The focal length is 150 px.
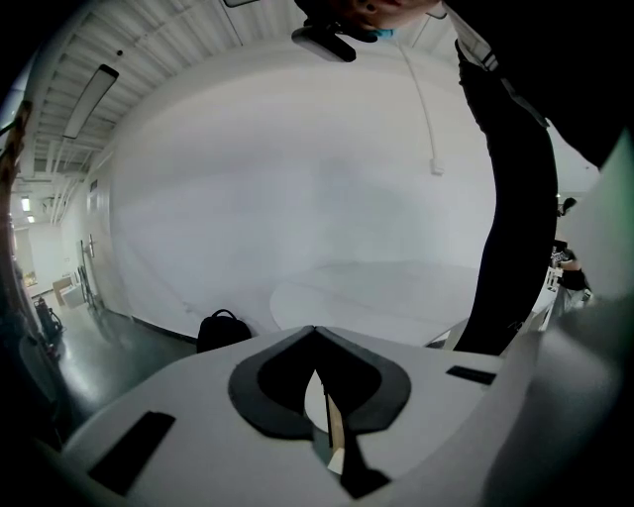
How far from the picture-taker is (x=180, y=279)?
77.8cm

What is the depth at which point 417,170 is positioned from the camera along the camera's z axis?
583 millimetres

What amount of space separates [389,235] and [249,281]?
73.1 centimetres

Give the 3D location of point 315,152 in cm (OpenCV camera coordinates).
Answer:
(0.0, -46.5, 60.8)

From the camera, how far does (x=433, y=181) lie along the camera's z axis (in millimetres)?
584

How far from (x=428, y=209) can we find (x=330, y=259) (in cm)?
54.1

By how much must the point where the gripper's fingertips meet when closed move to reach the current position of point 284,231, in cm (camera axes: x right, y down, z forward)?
(-15.0, -15.6, 56.7)

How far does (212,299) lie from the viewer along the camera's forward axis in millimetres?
778

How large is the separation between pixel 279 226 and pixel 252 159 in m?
0.366

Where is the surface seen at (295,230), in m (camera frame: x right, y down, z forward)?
(-0.091, -0.106, 0.672)

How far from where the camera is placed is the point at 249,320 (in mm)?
778

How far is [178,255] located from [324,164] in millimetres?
998

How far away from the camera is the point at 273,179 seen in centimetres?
64.2

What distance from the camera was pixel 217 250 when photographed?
0.720 meters

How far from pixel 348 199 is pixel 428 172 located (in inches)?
17.37

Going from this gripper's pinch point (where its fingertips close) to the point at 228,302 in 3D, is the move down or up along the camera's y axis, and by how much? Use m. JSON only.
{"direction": "down", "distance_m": 0.231}

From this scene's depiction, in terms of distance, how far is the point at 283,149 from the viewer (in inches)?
24.19

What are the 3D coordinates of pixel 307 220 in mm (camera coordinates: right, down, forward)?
(-36, -149, 661)

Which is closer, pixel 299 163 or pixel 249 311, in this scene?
pixel 299 163

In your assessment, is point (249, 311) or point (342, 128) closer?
point (342, 128)

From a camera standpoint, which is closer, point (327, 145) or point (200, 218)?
point (327, 145)

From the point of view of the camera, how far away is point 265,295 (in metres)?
0.739

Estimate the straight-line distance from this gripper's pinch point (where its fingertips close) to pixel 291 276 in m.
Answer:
0.618

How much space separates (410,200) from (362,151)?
321mm

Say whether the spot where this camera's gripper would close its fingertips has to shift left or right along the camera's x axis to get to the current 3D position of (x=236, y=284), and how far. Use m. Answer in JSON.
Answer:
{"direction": "left", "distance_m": 0.436}
